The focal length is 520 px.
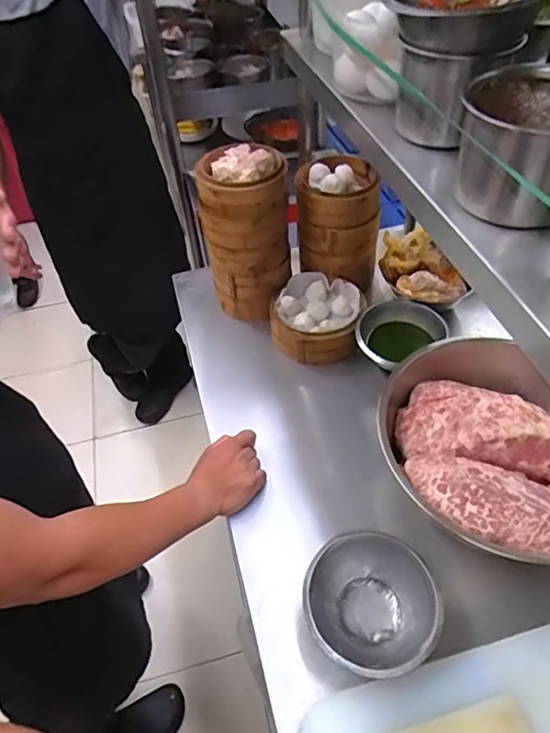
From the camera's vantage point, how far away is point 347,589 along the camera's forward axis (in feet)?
2.11

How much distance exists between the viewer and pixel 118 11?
111.2 cm

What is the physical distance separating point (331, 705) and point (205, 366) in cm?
57.9

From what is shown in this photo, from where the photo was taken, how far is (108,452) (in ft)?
6.23

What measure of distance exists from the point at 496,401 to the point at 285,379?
37.0 centimetres

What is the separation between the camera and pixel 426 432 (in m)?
0.69

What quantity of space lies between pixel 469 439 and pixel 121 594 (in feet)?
1.82

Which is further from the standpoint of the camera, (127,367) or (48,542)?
(127,367)

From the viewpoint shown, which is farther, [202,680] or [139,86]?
[139,86]

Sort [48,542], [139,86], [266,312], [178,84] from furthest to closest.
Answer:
[139,86] → [178,84] → [266,312] → [48,542]

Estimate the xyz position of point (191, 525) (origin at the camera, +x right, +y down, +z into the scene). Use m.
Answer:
(-0.107, 0.203, 0.660)

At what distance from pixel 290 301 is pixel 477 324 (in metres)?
0.36

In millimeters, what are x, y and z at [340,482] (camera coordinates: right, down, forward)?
(107, 190, 845)

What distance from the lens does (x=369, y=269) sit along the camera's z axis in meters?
1.00

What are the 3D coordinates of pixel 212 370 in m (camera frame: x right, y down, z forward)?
(-0.117, 0.008, 0.959)

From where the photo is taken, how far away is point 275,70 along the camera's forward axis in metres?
1.63

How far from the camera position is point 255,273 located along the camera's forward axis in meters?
0.88

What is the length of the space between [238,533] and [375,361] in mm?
346

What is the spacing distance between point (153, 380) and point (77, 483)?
1228 mm

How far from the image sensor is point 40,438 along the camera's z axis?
67.6 cm

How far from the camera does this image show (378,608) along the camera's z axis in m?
0.63

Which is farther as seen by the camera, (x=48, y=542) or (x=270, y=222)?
(x=270, y=222)

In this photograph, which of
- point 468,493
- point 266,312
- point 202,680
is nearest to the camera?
point 468,493
